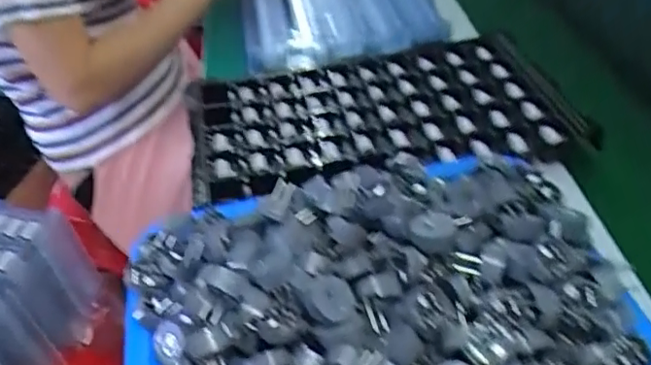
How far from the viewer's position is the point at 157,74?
0.724 meters

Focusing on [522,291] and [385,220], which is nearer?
[522,291]

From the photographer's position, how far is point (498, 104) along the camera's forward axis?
1.782 ft

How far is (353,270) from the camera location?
1.217 ft

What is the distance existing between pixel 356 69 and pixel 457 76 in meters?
0.105

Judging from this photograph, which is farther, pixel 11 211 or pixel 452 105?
pixel 11 211

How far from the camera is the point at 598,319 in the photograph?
1.133 ft

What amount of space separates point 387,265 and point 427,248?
2.8 centimetres

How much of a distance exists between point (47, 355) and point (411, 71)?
522 millimetres

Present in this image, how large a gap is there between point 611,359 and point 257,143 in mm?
348

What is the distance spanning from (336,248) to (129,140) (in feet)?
1.689

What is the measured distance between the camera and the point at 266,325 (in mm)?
355

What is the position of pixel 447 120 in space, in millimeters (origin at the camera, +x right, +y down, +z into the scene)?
(113, -57, 539)

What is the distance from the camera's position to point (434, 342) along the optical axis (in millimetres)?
365

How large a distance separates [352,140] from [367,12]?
10.62 inches

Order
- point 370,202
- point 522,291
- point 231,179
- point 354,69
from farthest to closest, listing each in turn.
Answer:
1. point 354,69
2. point 231,179
3. point 370,202
4. point 522,291

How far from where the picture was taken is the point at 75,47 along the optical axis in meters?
0.665

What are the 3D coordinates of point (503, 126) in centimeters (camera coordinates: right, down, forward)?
(16.3, -5.1, 53.1)

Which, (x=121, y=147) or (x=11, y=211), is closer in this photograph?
(x=11, y=211)

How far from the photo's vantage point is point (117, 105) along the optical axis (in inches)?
30.17

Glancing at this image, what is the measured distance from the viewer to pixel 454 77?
591 mm

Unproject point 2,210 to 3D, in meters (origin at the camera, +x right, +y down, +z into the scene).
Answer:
(-0.366, 0.031, 0.657)

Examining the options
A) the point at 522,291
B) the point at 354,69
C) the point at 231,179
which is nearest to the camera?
the point at 522,291
